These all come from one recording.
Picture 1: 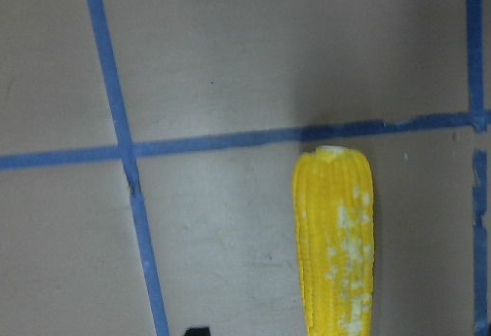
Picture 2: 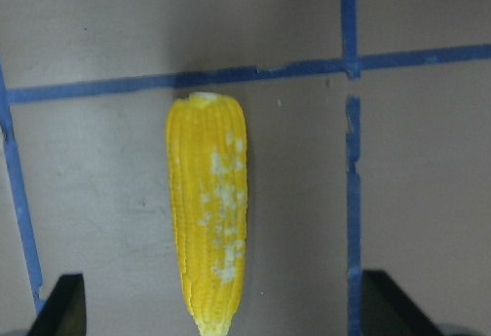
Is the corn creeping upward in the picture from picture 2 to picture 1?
no
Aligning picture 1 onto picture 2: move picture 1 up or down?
up
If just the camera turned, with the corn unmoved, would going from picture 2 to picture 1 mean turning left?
yes
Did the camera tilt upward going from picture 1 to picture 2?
no
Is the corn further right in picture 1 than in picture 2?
yes
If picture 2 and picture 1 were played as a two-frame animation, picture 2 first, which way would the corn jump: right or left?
right
